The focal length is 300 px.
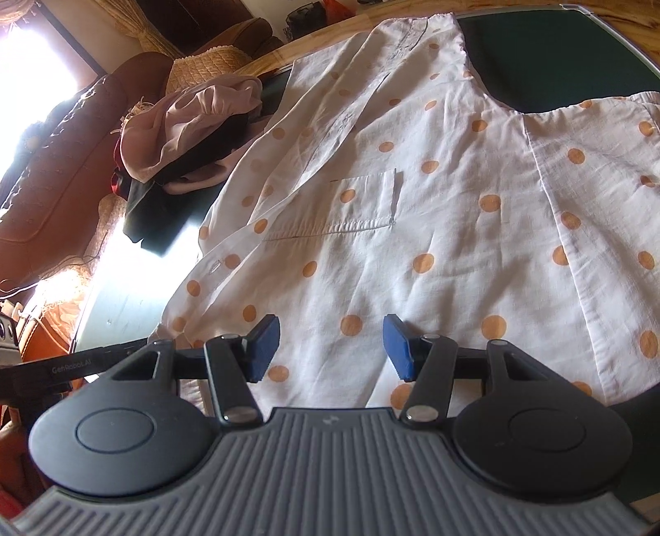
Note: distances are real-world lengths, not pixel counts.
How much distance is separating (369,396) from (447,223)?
109mm

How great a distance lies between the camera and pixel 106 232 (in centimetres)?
87.1

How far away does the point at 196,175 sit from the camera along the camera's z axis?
1.223 ft

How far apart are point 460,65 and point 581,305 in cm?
24.5

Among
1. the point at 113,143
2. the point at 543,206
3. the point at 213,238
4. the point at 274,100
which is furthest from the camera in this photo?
the point at 113,143

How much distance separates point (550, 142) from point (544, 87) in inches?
4.00

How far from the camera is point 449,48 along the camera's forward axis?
0.949 ft

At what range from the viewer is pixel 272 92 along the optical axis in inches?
18.03

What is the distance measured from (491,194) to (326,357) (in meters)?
0.14

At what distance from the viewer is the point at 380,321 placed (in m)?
0.17

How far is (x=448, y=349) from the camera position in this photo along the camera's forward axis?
0.08 meters

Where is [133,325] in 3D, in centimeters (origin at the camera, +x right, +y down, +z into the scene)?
(-23.8, 8.7, 30.5)

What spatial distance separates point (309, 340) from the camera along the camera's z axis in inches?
7.23

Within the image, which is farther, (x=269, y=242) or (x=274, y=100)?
(x=274, y=100)

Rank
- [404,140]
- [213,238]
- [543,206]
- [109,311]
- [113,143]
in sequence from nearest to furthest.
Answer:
1. [543,206]
2. [404,140]
3. [213,238]
4. [109,311]
5. [113,143]

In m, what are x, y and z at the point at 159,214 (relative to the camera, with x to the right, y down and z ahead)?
(-0.242, -0.055, 0.378)

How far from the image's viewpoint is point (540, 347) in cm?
11.7

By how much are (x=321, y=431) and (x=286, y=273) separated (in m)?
0.17

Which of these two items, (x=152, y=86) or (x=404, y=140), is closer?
(x=404, y=140)

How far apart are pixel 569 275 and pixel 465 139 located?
122 mm

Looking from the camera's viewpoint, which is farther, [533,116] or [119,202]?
[119,202]

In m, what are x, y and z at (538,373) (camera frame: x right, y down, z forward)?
(0.055, 0.032, 0.064)

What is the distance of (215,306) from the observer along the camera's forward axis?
0.23m
